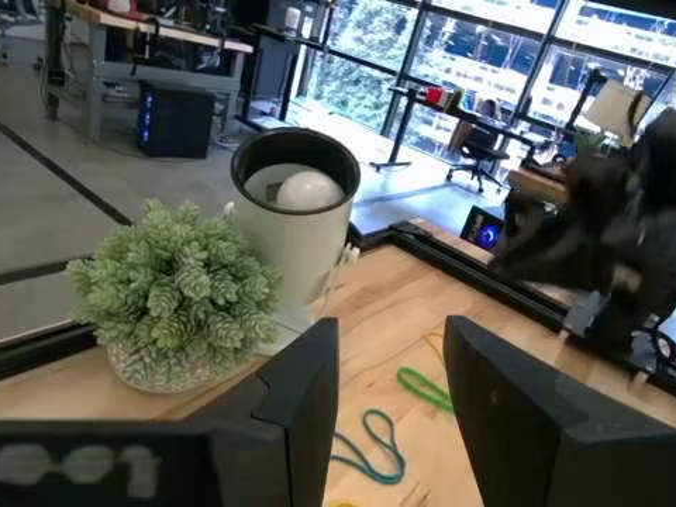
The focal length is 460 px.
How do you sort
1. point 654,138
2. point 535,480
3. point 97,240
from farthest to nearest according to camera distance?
point 97,240 → point 654,138 → point 535,480

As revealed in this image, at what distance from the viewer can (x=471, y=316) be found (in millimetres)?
629

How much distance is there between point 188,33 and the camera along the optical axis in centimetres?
314.4

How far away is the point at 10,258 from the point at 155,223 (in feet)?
6.55

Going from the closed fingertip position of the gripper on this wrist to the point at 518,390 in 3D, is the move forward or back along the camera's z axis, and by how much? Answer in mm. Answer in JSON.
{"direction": "back", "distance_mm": 40}

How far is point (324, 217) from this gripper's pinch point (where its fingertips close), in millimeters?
261

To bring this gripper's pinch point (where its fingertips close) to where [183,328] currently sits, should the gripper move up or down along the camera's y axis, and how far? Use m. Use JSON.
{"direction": "down", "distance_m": 0.030}

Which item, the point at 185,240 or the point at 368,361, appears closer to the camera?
the point at 185,240

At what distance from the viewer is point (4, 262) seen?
188.0 cm

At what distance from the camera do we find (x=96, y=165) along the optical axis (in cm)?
291.8

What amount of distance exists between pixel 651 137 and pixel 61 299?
193.7 cm

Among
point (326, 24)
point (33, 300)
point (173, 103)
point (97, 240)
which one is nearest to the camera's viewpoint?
point (33, 300)

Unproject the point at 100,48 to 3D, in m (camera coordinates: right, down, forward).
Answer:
(-1.524, -1.318, 2.980)

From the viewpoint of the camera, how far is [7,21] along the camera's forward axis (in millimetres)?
4510

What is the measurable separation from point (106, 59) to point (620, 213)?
3.47 metres

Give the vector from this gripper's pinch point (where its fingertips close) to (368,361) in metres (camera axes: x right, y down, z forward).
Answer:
(0.018, 0.094, 0.372)

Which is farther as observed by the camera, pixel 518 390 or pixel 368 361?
pixel 368 361

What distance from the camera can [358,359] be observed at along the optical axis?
1.563ft

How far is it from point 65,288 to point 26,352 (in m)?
1.70

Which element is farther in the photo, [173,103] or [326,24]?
[326,24]

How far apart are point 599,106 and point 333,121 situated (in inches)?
115.53

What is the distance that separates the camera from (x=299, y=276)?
414 mm

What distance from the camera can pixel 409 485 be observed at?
0.35m

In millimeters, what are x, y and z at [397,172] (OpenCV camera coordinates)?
(560, -752, 4239)

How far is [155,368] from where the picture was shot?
31.6 centimetres

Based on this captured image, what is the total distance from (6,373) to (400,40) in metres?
4.61

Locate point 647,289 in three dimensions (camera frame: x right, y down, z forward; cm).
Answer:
(24.9, 2.9, 35.6)
